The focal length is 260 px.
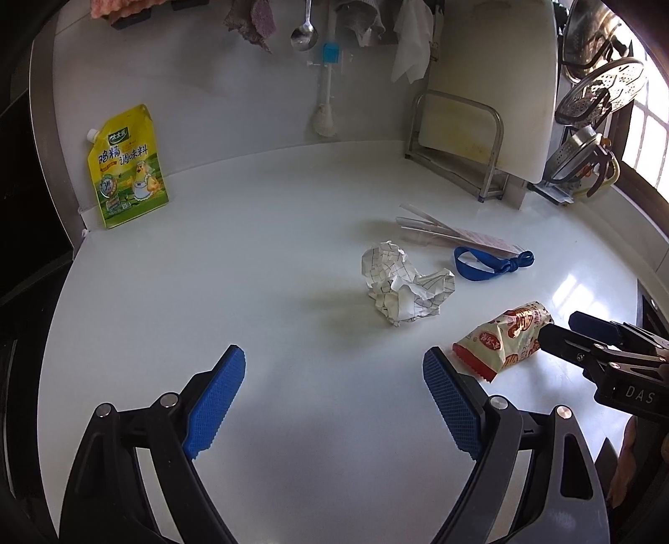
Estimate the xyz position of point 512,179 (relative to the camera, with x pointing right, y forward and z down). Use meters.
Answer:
(0.344, 0.380, -0.194)

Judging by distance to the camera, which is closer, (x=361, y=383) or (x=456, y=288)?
(x=361, y=383)

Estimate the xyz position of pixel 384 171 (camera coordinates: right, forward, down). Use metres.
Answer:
(0.091, 0.438, -0.201)

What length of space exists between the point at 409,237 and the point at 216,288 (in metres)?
0.216

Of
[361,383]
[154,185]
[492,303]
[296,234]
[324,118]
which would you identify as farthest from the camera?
[324,118]

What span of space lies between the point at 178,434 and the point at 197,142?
0.417 m

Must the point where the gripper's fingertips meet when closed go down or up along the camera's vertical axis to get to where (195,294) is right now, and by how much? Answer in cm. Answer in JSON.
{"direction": "up", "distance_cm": 2.2}

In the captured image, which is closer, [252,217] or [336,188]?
[252,217]

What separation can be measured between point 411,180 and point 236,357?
0.416 meters

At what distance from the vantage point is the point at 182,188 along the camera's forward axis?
13.83 inches

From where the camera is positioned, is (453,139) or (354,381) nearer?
(354,381)

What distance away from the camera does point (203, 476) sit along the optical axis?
0.348 feet

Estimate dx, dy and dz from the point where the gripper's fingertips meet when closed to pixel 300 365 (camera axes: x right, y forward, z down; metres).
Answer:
(-0.023, 0.039, 0.024)

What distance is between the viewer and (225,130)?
33.6 cm

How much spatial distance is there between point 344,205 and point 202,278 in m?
0.202

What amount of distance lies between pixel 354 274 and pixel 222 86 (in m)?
0.354

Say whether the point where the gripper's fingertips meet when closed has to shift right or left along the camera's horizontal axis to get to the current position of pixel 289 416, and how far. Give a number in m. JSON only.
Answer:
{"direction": "left", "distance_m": 0.028}

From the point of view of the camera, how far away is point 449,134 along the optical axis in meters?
0.394

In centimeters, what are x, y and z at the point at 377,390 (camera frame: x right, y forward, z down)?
(2.9, 15.8, 7.3)

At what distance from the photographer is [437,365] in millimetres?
100

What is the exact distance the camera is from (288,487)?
11.0 cm

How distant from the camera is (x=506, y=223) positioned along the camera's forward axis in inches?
13.35

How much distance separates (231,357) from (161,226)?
0.295 m

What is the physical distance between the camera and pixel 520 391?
15.0 cm

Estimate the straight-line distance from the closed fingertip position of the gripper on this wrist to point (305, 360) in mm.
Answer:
52

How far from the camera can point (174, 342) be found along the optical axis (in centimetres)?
17.2

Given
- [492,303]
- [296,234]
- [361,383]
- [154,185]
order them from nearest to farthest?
[361,383], [492,303], [296,234], [154,185]
